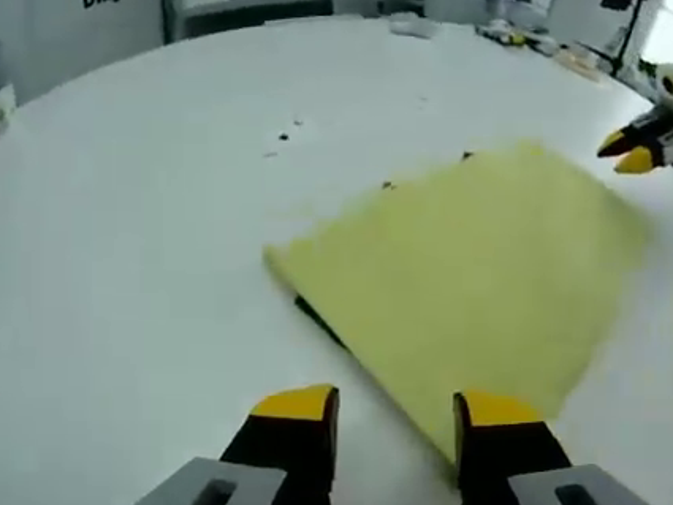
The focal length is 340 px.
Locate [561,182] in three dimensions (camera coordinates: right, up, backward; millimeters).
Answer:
(263, 83, -327)

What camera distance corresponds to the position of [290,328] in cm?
20.0

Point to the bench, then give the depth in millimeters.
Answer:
[121, 260], 223 millimeters

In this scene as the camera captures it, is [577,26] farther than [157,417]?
Yes

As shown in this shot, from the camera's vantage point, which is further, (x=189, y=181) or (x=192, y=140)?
(x=192, y=140)

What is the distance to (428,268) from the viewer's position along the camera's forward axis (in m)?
0.23

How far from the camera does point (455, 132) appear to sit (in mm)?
381

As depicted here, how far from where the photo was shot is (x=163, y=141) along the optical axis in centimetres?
33.1

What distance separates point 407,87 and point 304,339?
42.9cm

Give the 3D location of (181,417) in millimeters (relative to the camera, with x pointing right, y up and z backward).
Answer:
(-90, -90, -157)

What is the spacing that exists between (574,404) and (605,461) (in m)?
0.05

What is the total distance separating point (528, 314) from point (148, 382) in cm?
25.5

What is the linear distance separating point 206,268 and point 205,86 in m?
0.35

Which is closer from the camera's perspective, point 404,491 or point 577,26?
point 404,491

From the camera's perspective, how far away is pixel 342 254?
0.769ft

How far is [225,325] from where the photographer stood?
0.648 feet

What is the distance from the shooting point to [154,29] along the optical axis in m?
1.66

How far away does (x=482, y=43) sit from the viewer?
0.88m
